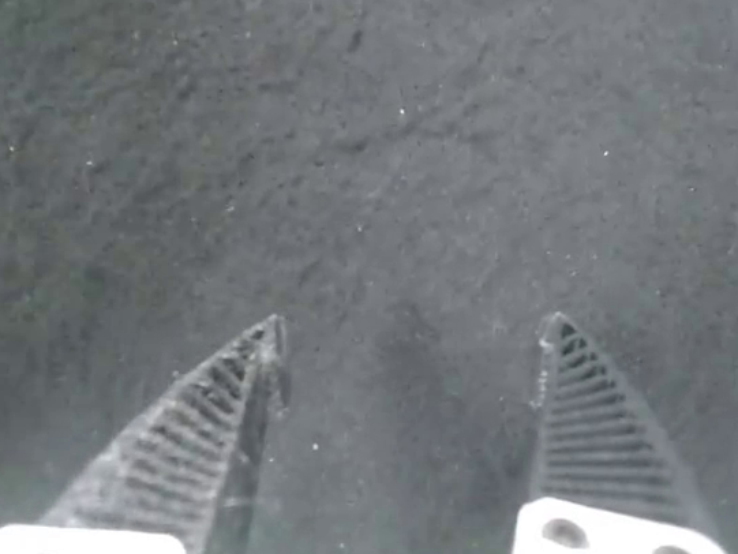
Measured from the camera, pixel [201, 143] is 167 mm away.
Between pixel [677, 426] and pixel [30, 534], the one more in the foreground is pixel [30, 534].
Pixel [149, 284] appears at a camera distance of 164 mm.
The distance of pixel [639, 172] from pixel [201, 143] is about 123 mm.
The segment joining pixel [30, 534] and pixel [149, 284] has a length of 96 mm.
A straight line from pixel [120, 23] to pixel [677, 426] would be 189 mm long.
